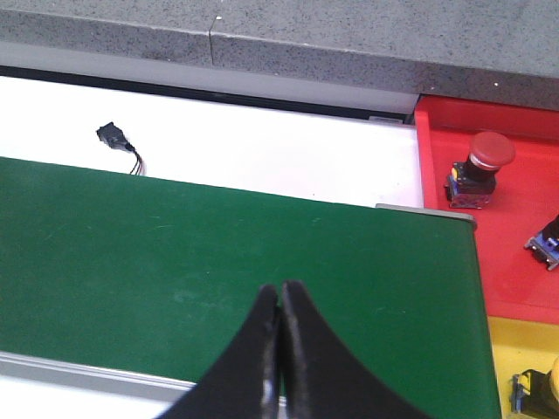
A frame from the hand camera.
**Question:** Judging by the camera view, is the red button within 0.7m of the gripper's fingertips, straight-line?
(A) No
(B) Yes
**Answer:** B

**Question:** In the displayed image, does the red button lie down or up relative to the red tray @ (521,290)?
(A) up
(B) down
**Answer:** A

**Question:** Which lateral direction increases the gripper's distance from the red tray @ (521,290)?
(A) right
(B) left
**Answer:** B

